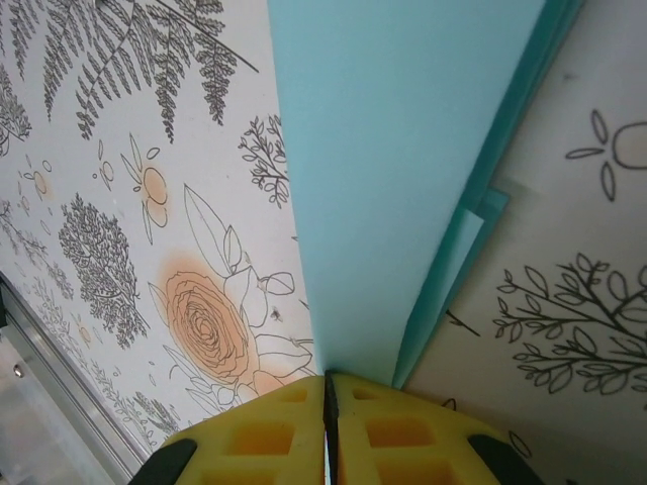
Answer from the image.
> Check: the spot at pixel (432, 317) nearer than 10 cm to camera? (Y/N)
Y
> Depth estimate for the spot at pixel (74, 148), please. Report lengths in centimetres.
roughly 13.0 cm
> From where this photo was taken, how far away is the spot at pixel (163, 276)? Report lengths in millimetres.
roughly 123 mm
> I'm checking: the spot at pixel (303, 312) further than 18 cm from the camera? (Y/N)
N
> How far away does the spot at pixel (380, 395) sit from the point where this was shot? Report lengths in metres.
roughly 0.078 m
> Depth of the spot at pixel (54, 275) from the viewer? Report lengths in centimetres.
roughly 18.2 cm
